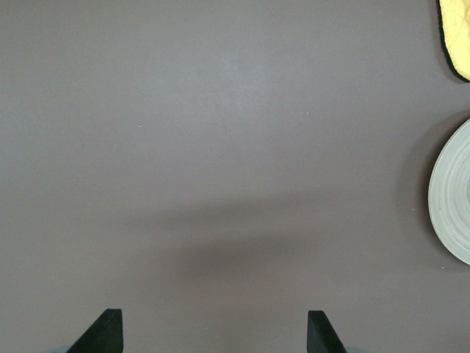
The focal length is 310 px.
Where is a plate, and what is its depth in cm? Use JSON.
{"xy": [467, 194], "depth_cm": 53.2}
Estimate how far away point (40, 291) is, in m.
0.57
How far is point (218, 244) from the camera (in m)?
0.56
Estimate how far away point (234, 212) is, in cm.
54.9
